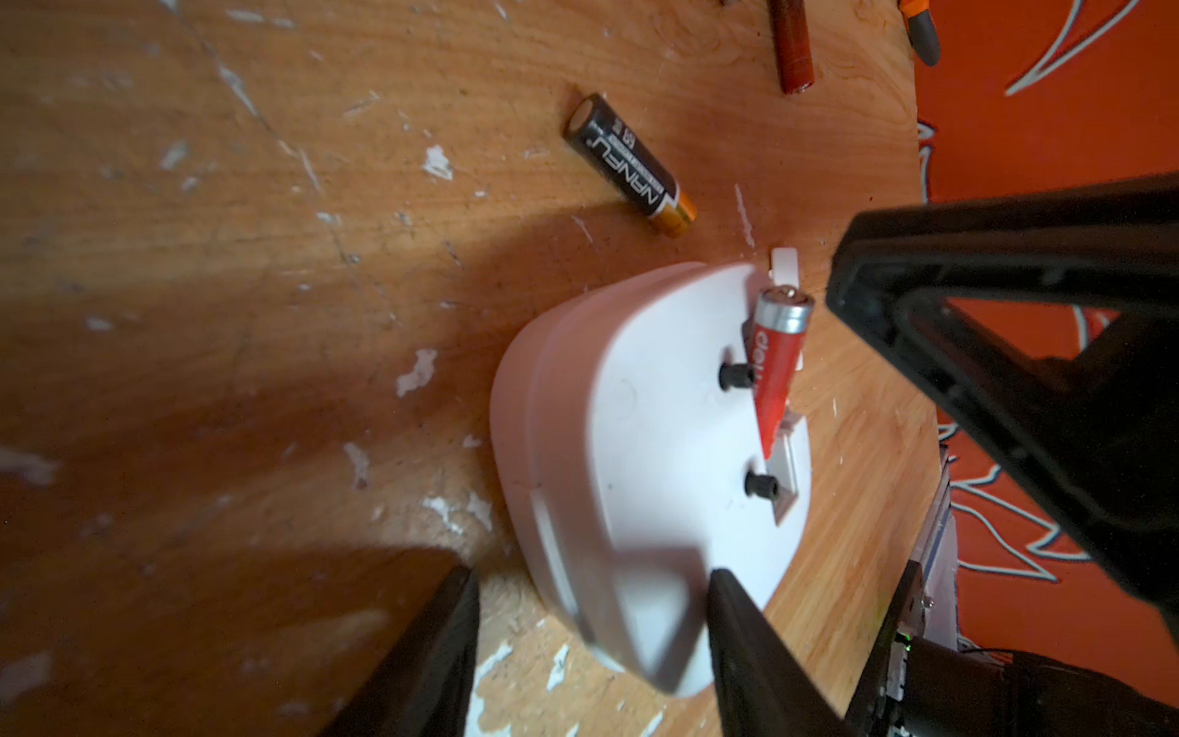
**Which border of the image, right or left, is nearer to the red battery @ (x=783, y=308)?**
right

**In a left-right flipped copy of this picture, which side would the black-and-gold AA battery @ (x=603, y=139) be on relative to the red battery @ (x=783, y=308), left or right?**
right

